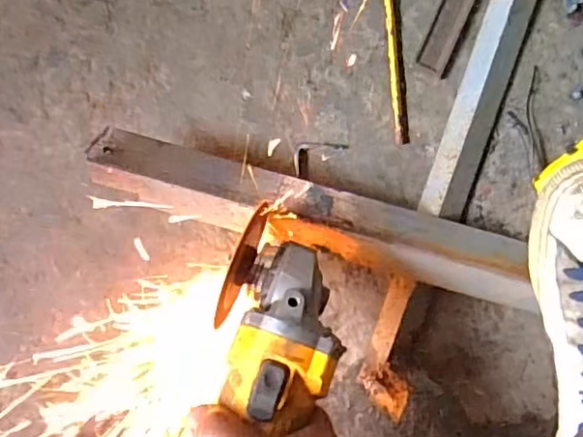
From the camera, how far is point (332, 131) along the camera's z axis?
0.514 metres

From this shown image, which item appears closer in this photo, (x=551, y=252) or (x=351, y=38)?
(x=551, y=252)

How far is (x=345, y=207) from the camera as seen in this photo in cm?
48.4

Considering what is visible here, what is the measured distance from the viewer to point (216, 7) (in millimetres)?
517

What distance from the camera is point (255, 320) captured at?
405 millimetres

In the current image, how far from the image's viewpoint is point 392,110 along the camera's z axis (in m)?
0.503

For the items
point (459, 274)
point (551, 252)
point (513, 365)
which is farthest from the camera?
point (513, 365)

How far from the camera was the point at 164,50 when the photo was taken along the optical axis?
527 mm

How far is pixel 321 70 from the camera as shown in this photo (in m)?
0.510

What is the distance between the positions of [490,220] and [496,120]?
8.4cm

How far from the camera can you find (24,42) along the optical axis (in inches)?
21.45

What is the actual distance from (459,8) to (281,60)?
0.154 m

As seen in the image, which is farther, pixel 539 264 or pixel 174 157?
pixel 174 157

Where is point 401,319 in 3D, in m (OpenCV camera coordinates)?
(0.092, 0.083, 0.511)

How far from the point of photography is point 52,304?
0.581m

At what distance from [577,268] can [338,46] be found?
0.254 meters

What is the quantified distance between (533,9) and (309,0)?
0.184 m

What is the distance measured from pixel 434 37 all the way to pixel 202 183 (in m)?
0.221

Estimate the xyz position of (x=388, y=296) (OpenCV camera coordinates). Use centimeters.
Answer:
(8.2, 6.5, 52.2)

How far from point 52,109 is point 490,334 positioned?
1.389 feet

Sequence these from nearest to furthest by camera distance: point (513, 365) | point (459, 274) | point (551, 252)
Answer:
point (551, 252), point (459, 274), point (513, 365)

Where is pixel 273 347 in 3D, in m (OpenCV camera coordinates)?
(-0.010, 0.079, 0.395)

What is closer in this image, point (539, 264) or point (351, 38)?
point (539, 264)
